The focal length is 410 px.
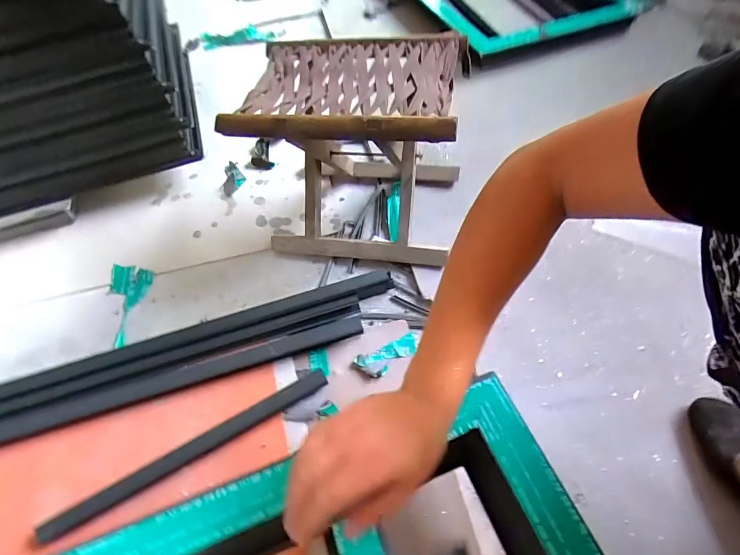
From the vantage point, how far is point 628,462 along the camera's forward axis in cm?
50.6

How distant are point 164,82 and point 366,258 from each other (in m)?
0.483

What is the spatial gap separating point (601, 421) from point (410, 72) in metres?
0.535

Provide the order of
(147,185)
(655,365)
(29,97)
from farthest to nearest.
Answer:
(147,185), (29,97), (655,365)

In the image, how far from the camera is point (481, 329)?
1.107ft

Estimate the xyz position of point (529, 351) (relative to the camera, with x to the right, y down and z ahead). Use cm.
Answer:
(23.4, 10.9, 59.8)

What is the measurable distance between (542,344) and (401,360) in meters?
0.211

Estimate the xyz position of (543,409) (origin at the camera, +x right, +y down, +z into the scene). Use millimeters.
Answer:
(235, 178, 550)

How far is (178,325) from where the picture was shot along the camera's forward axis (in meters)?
0.688

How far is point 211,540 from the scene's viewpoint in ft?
1.227

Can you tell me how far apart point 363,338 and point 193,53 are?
3.943 ft

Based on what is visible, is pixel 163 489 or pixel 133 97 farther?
pixel 133 97

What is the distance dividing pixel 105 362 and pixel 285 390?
0.959 ft

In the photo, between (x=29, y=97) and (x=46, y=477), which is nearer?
(x=46, y=477)

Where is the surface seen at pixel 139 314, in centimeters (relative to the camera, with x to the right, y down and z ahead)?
(-39.8, 6.4, 69.9)

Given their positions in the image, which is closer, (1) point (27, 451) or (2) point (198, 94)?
(1) point (27, 451)

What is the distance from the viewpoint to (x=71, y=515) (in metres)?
0.494

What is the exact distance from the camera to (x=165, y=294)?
72.0 centimetres

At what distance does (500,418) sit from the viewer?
416mm

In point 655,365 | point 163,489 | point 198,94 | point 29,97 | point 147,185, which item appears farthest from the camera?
point 198,94

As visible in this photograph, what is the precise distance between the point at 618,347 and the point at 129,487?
0.697 meters

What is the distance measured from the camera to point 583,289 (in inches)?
25.34

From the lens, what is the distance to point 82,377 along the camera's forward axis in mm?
605
